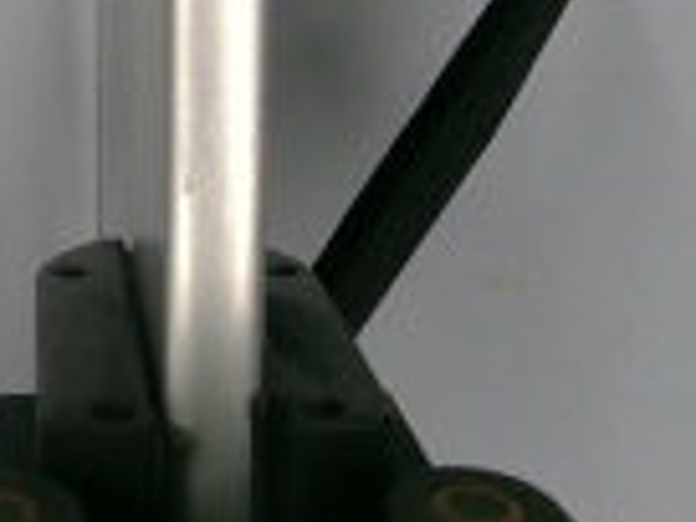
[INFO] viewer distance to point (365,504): 79mm
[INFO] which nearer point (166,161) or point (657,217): point (166,161)
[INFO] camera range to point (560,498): 280mm
